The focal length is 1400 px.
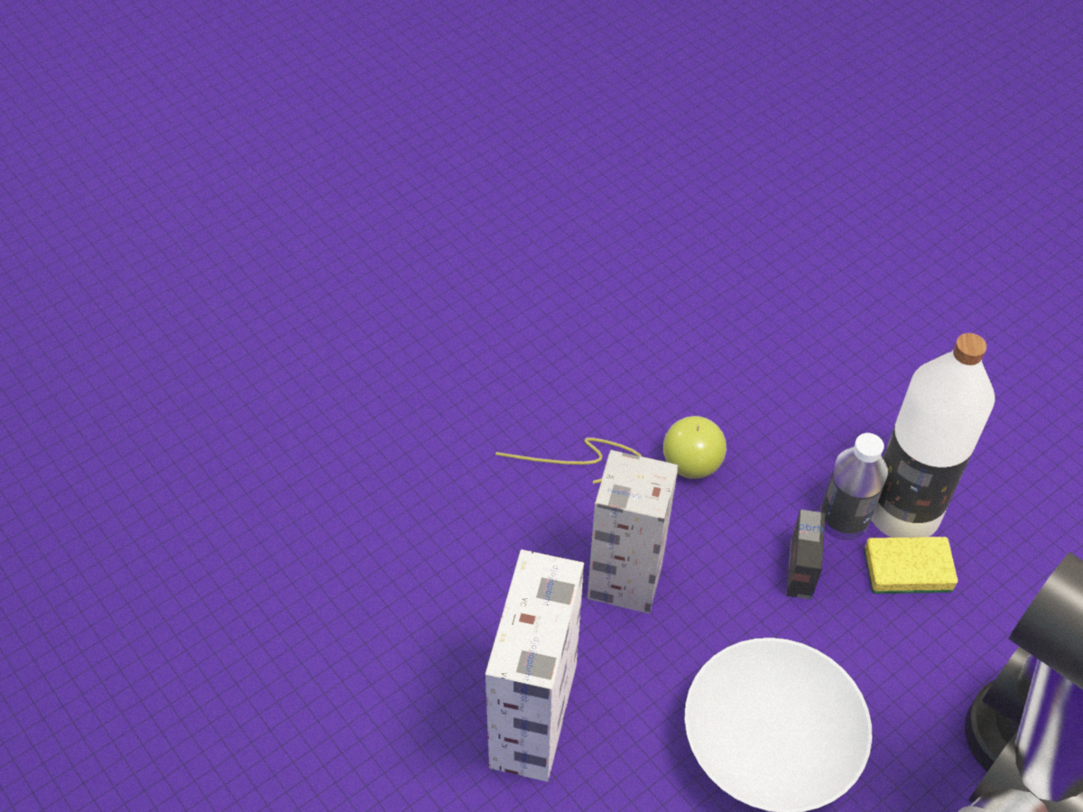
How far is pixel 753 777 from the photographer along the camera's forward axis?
1.460m

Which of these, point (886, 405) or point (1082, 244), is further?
point (1082, 244)

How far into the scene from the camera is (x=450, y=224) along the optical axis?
1942mm

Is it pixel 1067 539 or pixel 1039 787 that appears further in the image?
pixel 1067 539

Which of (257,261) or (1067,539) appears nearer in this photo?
(1067,539)

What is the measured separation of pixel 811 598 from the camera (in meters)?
1.590

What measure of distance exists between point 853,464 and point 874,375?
27.3 cm

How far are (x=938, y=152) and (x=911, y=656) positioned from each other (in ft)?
2.730

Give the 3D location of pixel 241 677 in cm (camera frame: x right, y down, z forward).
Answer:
(-32.8, 29.6, 152.6)

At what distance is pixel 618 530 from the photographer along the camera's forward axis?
1458mm

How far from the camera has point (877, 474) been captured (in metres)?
1.552

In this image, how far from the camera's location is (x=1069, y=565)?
44.17 inches

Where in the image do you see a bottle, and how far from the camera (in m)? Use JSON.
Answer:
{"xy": [934, 439], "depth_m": 1.484}

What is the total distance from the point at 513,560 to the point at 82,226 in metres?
0.802

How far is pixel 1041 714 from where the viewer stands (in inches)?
45.90

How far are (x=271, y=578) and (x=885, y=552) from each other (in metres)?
0.705

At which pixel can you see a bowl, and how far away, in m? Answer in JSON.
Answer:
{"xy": [778, 725], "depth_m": 1.496}

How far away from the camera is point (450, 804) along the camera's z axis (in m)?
1.443

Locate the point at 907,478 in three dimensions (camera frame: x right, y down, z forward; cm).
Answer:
(40.7, 8.1, 155.3)
